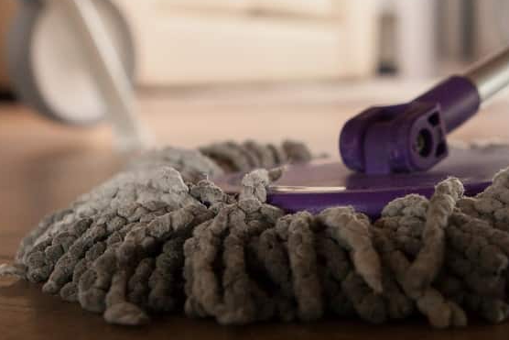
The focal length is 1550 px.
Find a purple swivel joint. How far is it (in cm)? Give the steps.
Position in the image: (407, 129)
Edges: (342, 161), (478, 94)
Span in pixels = √((478 - 342)² + (161 - 94)²) = 152 px
Physical span ≈ 7.6 cm
Distance = focal length × physical span / span in pixels = 1550 × 7.6 / 152 = 77.5 cm
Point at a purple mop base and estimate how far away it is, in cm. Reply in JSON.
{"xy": [396, 184], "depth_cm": 74.5}
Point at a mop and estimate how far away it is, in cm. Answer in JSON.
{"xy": [394, 206], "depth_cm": 67.9}
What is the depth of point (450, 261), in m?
0.65
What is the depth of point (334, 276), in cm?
65.1
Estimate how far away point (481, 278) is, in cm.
64.1
